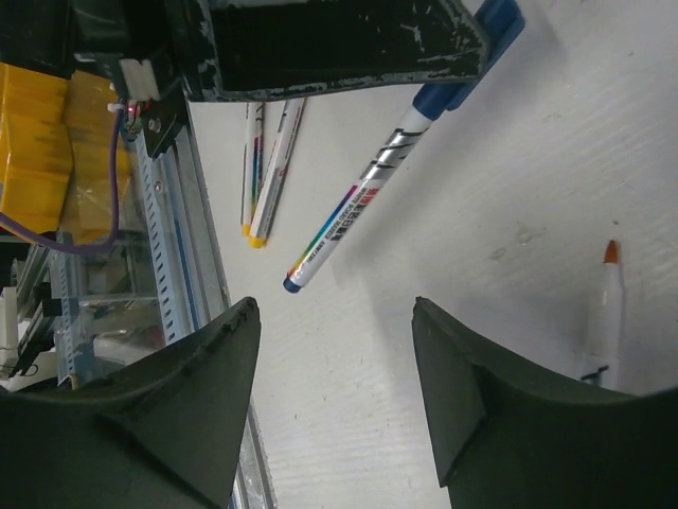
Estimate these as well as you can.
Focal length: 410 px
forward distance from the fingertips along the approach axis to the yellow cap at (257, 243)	9.0 centimeters.
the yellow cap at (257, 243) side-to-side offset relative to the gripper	Left 5.1 centimeters.
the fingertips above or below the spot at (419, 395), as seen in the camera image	Above.
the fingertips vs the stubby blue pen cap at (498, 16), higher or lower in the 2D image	Lower.
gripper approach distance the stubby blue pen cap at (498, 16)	4.8 centimeters.
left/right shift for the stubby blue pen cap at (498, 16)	Right 4.7 centimeters.
